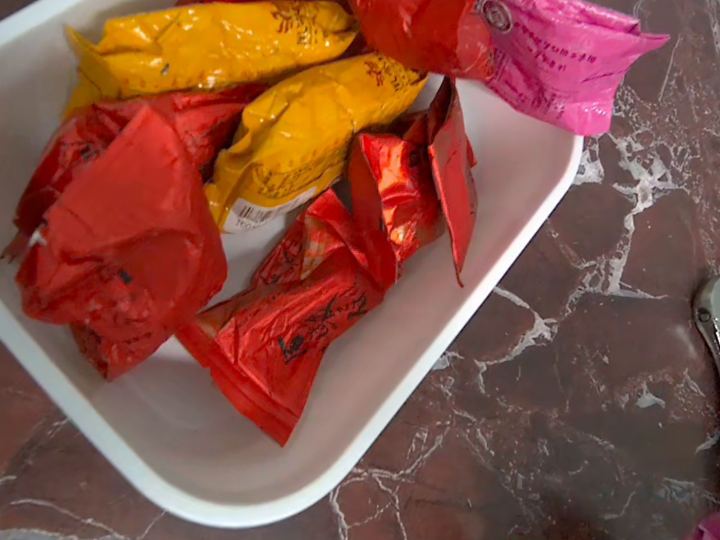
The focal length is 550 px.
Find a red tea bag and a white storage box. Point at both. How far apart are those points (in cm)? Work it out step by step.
Red tea bag: at (123, 267), depth ≈ 16.6 cm
White storage box: at (258, 486), depth ≈ 17.8 cm
Difference in the image plane ≈ 7.7 cm
Depth difference = 17.8 - 16.6 = 1.2 cm
Distance = √(difference in the image plane² + depth difference²) = √(7.7² + 1.2²) = 7.8 cm
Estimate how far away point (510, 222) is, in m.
0.238
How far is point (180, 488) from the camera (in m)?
0.158
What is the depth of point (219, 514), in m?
0.160
